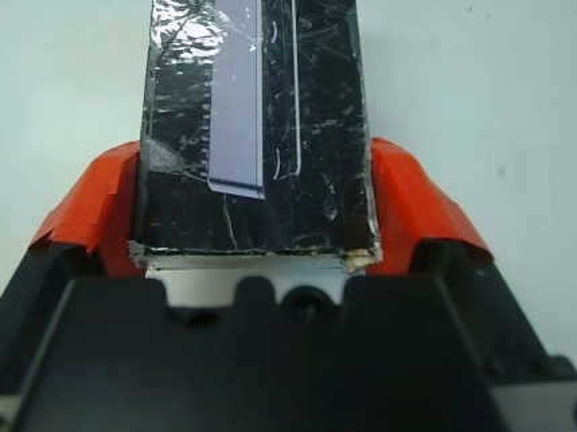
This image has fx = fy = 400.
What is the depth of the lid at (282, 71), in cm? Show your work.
True size ≈ 5.9 cm
Opposite edges: (147, 70), (362, 73)
Apparent size = √((362 − 147)² + (73 − 70)²) = 215 px
Depth = focal length × true size / apparent size = 400 × 5.9 / 215 = 11.0 cm
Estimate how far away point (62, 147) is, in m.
0.152
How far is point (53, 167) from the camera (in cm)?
14.8
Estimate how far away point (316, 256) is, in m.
0.098
